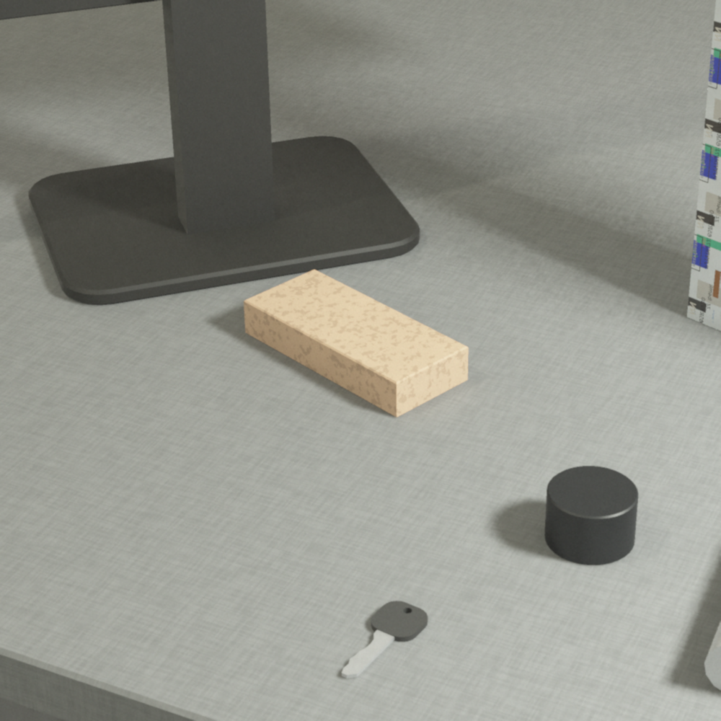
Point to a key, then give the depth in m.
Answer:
(388,631), 0.772 m

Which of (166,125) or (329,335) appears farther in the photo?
(166,125)

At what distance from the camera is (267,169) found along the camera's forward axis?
1.078m

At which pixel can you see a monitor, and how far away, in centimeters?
[218,179], 107.1 centimeters

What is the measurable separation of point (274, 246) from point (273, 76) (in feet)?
0.958

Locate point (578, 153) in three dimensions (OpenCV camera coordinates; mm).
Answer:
(146, -139, 1199)

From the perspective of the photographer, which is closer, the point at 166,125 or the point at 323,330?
the point at 323,330

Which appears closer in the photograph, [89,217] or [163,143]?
[89,217]

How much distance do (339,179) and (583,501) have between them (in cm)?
39.8

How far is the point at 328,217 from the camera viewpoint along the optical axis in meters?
1.100

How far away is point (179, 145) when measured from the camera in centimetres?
105.9

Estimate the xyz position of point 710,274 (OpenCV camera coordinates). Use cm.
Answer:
(19.2, -4.7, 98.2)

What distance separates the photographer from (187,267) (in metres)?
1.047

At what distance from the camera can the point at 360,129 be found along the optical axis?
123.8 centimetres

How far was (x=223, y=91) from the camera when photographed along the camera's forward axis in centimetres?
104.4

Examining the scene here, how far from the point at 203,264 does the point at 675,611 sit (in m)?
0.388

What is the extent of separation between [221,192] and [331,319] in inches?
5.89

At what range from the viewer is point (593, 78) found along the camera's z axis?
131.1 centimetres

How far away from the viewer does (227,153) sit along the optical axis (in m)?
1.065
